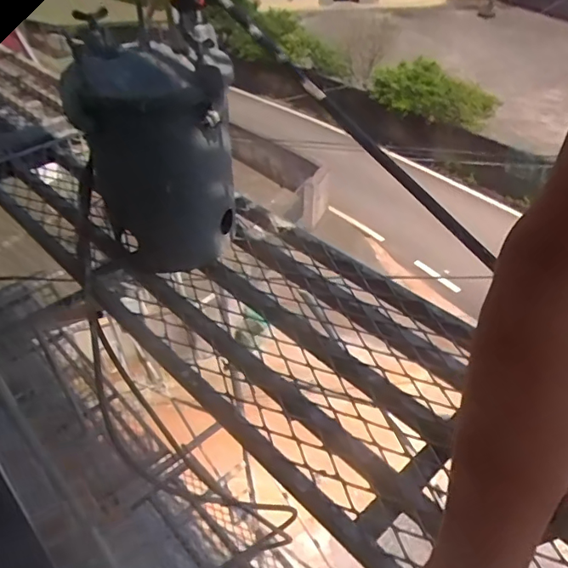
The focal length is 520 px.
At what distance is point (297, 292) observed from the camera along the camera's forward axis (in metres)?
0.948

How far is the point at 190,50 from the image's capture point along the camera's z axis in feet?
2.955

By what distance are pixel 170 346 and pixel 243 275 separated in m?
0.214

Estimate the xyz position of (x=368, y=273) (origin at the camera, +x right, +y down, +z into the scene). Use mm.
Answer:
(161, -20, 988)

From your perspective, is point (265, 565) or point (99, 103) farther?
point (265, 565)

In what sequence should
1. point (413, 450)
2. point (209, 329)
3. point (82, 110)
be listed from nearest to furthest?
point (413, 450) < point (82, 110) < point (209, 329)

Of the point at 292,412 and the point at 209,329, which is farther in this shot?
the point at 209,329

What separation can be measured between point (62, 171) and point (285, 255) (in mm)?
901

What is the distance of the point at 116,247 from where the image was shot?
1.104 m

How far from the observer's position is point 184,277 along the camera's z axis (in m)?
0.997

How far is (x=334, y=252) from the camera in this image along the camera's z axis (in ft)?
3.391

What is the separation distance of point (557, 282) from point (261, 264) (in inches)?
30.82

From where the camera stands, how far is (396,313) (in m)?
0.897

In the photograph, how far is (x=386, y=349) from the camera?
2.719 ft

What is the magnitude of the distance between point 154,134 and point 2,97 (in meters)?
1.569

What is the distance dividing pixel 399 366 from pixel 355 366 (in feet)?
0.222

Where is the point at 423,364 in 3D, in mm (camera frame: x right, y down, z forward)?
(216, 124, 802)

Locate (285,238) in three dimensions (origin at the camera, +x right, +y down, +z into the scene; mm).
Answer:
(3, -94, 1078)

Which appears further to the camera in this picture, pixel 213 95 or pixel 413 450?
pixel 213 95

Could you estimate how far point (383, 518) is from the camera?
650 millimetres

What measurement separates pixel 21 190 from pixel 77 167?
0.174m

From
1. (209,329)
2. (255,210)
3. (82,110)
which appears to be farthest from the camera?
(255,210)

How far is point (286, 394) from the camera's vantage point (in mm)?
756
